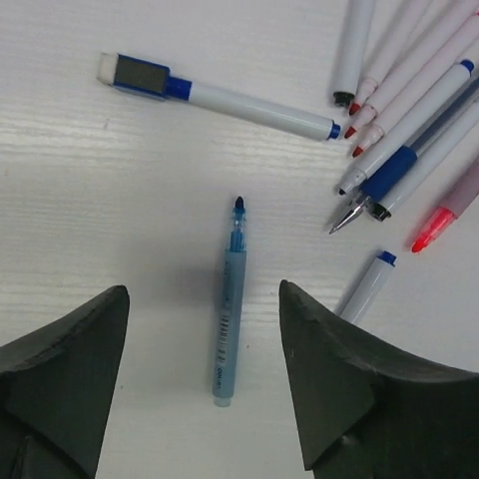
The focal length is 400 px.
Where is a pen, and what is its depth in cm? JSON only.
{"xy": [236, 253], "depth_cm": 18.9}
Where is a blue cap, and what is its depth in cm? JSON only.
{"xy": [386, 256], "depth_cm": 20.0}
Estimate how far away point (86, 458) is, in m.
0.103
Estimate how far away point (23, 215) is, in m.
0.181
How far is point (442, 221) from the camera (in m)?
0.197
